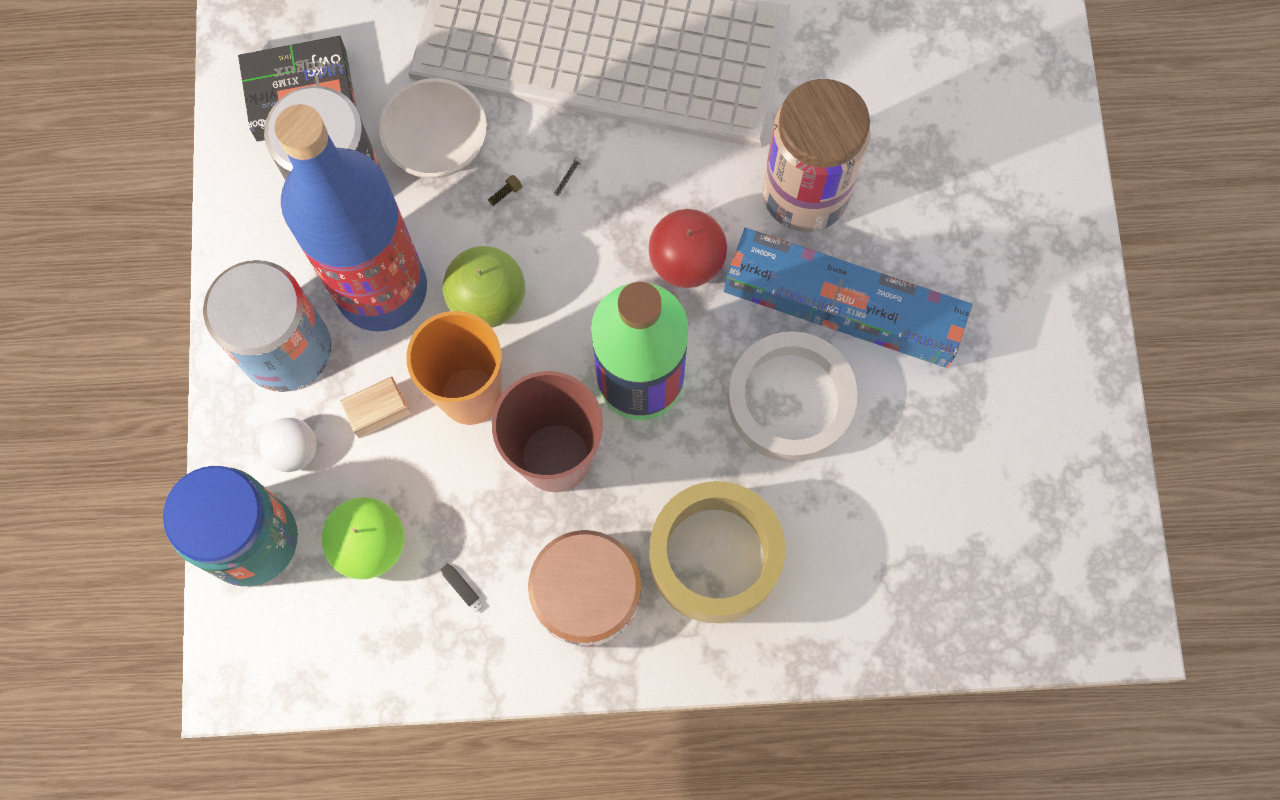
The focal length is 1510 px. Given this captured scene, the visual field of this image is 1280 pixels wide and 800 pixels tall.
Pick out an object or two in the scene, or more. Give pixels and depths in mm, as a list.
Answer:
- jar [230,526]: 1063 mm
- plug [461,587]: 1157 mm

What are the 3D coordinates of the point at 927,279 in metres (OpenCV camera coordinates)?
(0.234, -0.098, 1.228)

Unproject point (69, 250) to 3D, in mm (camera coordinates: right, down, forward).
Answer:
(-752, -197, 1989)

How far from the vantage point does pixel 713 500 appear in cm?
114.4

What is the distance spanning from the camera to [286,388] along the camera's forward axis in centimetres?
119.1

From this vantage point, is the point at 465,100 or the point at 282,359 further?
the point at 465,100

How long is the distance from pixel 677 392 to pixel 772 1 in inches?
14.09

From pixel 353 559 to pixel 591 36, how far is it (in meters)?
0.48

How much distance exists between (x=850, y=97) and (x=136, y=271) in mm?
1192

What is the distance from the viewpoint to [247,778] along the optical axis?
1.81 m

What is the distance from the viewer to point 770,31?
126.8 centimetres

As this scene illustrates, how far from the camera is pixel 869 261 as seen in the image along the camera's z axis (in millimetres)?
1232

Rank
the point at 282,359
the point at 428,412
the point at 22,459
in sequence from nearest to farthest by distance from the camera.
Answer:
the point at 282,359, the point at 428,412, the point at 22,459

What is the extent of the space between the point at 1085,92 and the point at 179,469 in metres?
1.21

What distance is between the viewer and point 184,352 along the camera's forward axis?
1952mm

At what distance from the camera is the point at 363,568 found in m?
1.12

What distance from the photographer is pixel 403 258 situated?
1.12 meters

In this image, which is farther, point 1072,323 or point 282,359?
point 1072,323
